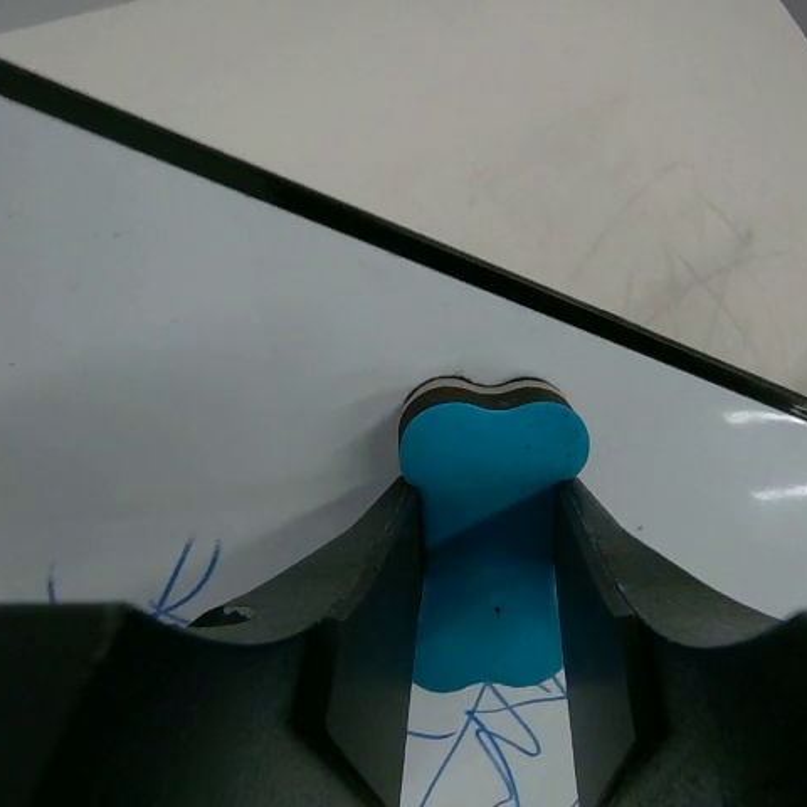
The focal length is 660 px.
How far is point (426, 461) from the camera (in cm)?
13.0
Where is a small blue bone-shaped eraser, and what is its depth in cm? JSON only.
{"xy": [486, 453], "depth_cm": 13.0}
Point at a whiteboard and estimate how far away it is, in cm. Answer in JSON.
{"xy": [187, 360], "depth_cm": 13.1}
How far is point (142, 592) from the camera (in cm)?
14.8
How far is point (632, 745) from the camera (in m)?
0.07
